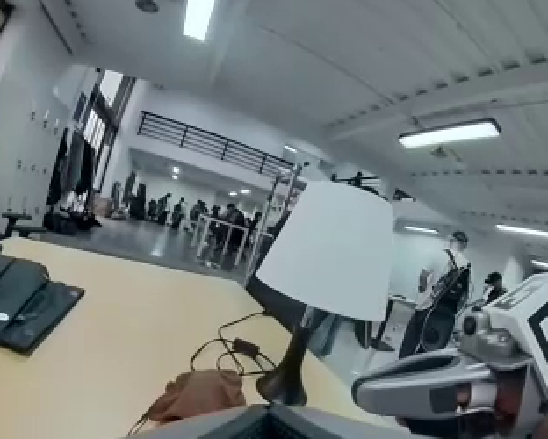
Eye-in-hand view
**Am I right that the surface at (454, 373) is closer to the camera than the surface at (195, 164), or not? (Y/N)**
Y

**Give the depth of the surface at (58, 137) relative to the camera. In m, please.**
2.48 metres

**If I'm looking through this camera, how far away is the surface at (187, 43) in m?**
2.79 metres

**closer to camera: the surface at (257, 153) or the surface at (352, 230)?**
The surface at (352, 230)

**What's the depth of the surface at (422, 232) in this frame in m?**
4.44 metres

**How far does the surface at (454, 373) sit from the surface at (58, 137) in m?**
3.58 metres

